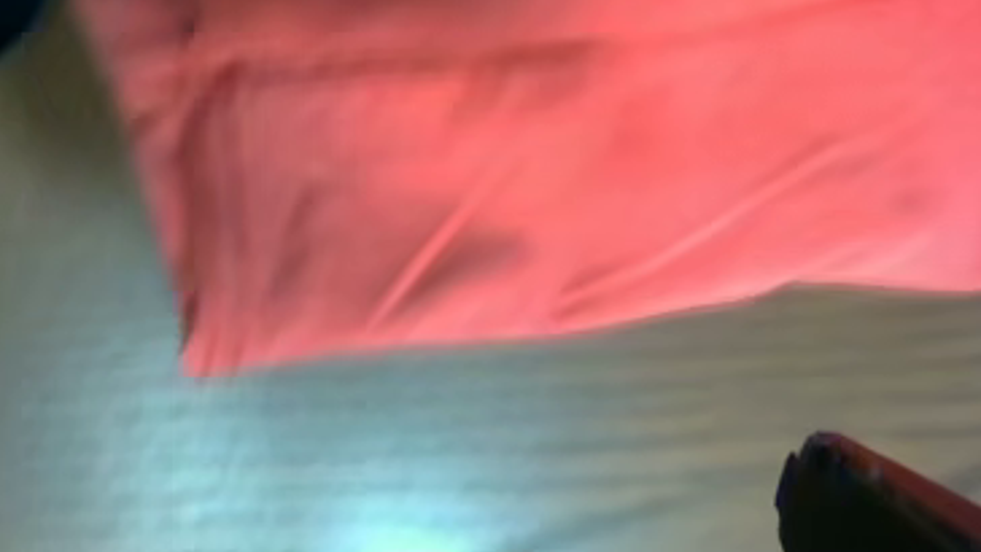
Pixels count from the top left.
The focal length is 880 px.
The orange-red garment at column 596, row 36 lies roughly 16 cm from the fingertips.
